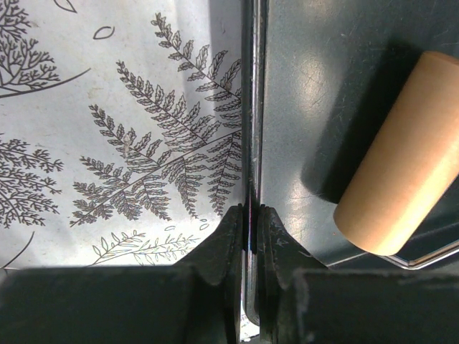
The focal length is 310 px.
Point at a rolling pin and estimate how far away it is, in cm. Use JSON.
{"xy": [457, 98], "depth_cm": 11.8}
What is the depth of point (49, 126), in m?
0.104
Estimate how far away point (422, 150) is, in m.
0.131
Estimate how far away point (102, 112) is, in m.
0.109
